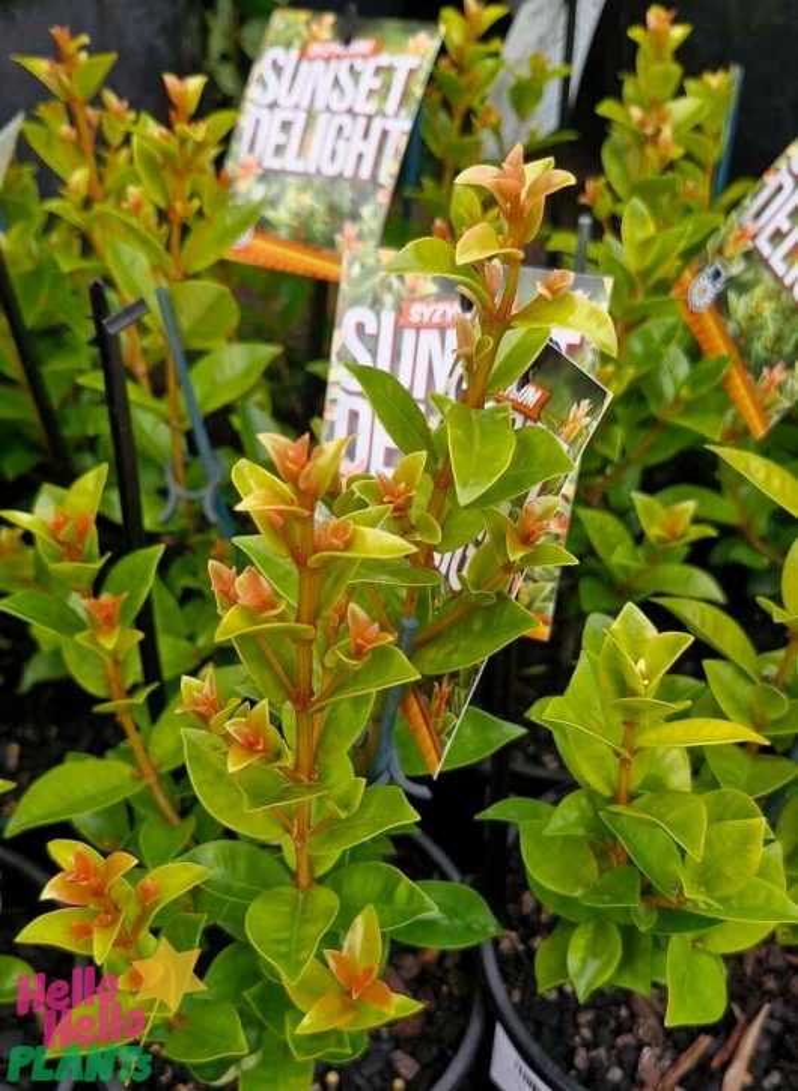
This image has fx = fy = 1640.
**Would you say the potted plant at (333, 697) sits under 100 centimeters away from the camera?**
yes

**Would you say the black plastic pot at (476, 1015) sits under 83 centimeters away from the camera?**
yes

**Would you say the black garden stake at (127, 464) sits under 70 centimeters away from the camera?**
yes

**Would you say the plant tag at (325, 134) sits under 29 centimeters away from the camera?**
no

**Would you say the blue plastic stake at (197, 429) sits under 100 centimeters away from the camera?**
yes

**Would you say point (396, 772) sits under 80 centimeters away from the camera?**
yes

